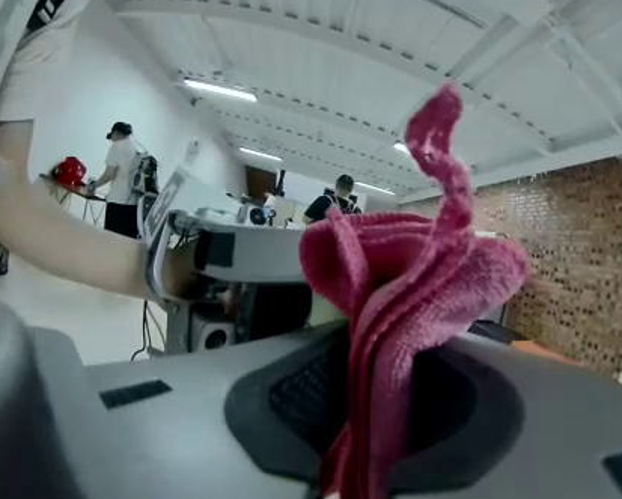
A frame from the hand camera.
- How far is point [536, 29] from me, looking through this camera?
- 0.61m
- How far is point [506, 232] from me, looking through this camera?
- 2.36m
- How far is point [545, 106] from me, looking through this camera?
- 1.21m
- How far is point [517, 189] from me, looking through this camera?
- 2.22m
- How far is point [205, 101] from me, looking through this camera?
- 4.41m
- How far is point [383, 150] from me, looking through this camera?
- 4.13m
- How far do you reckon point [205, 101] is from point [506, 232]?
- 6.27m
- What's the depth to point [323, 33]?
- 1.60m
